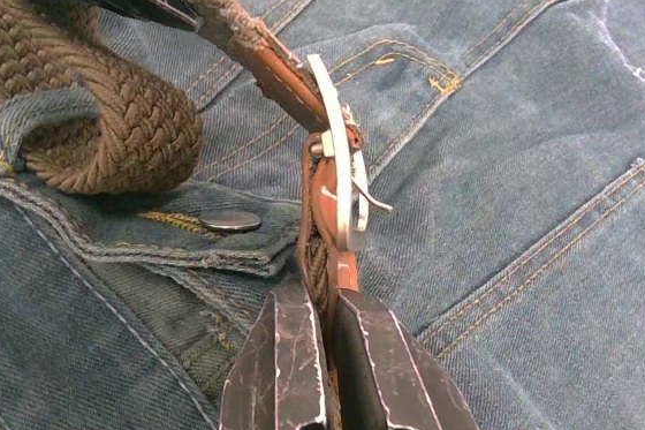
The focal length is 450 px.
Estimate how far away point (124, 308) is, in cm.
12.2
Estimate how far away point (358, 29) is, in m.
0.201
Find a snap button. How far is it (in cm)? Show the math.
Pixel: (230, 218)
Edge pixels: (202, 223), (261, 219)
Size in the image = sqrt((261 - 202)^2 + (223 - 219)^2) = 59 px
True size: about 1.8 cm
Depth = focal length * true size / size in the image = 450 * 1.8 / 59 = 13.7 cm
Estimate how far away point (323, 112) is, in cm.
10.6
